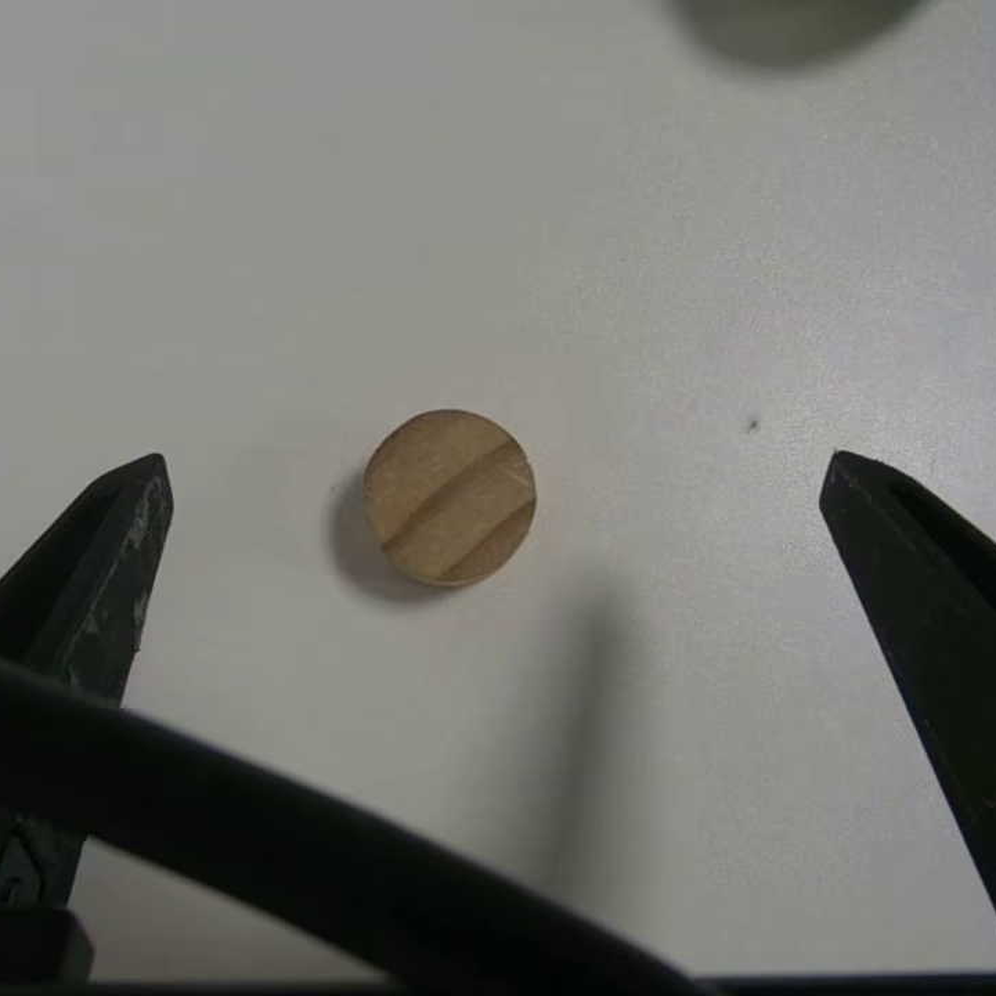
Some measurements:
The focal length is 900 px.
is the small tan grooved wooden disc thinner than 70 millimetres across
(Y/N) Y
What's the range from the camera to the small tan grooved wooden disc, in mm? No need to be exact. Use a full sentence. The image puts the small tan grooved wooden disc at a depth of 162 millimetres.
